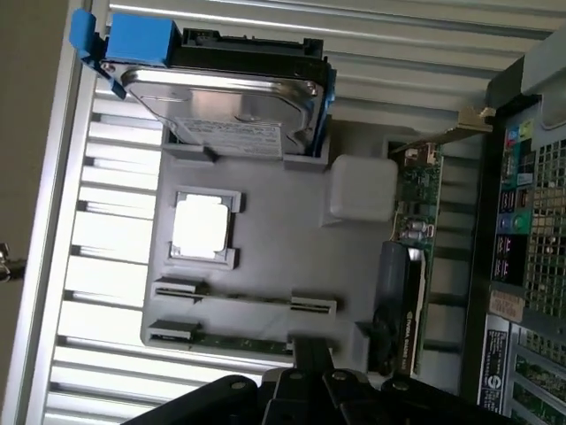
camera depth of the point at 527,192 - 247 mm.
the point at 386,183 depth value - 155 mm.
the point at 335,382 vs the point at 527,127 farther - The point at 527,127.
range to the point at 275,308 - 291 mm.
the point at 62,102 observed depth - 309 mm.
